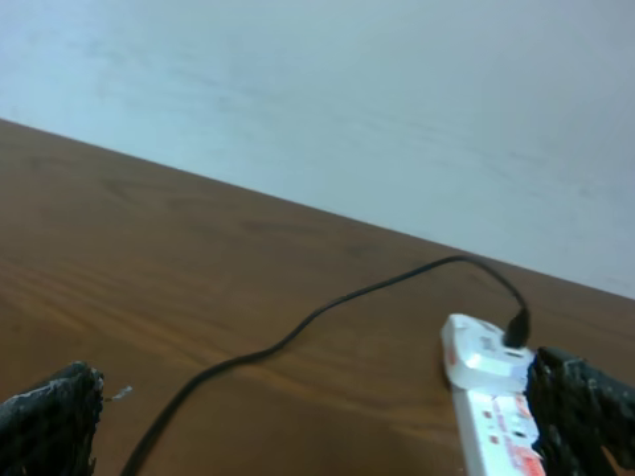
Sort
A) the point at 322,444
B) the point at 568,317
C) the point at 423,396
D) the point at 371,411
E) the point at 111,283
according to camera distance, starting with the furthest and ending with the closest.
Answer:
the point at 568,317 → the point at 111,283 → the point at 423,396 → the point at 371,411 → the point at 322,444

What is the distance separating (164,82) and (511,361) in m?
0.547

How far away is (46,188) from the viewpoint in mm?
513

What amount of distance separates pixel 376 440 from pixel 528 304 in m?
0.320

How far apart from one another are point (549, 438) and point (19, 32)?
76.9cm

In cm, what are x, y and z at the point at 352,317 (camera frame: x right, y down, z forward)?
(3.5, 8.1, 43.7)

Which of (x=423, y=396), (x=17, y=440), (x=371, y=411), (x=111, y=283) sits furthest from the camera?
(x=111, y=283)

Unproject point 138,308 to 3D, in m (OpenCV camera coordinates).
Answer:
(-0.159, 0.063, 0.375)

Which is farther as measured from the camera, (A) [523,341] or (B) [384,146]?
(B) [384,146]

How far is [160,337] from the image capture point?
0.353 metres

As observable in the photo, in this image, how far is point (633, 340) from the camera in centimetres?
53.0

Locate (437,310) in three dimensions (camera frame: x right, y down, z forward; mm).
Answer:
(133, 80, 486)

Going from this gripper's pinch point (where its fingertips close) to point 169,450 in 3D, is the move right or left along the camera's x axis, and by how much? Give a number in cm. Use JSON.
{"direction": "left", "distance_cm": 9.1}

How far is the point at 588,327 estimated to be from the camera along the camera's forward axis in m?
0.529

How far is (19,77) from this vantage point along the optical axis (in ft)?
2.037

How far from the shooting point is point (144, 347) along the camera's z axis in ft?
1.117

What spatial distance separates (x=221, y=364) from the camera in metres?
0.342

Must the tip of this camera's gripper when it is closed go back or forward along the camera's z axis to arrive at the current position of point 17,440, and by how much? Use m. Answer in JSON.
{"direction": "back", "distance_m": 0.027}

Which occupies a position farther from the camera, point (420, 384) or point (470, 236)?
point (470, 236)

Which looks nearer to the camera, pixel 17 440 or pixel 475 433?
pixel 17 440

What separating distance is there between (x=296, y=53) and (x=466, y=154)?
10.30 inches

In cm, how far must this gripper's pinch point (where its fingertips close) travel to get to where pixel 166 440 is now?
22.9

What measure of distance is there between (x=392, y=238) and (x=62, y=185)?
440mm

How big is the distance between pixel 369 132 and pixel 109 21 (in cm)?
38.7

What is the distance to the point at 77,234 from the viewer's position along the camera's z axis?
0.446 metres

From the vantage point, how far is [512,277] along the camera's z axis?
600 millimetres

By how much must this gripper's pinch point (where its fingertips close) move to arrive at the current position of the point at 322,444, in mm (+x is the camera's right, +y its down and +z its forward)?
(7, 113, 210)
